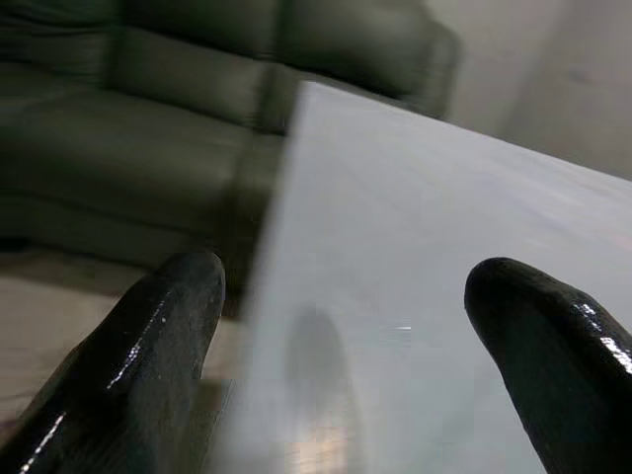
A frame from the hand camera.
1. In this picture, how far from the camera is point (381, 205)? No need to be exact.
32 centimeters
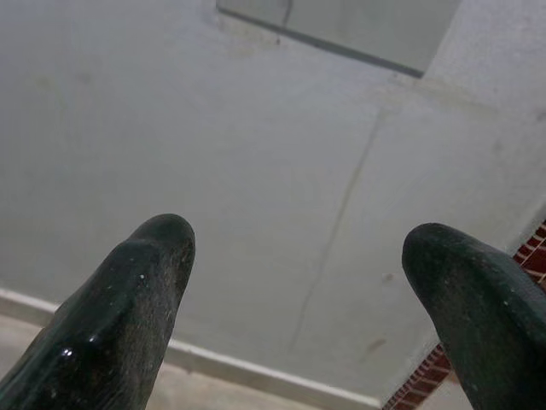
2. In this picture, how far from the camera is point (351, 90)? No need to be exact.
52 centimeters
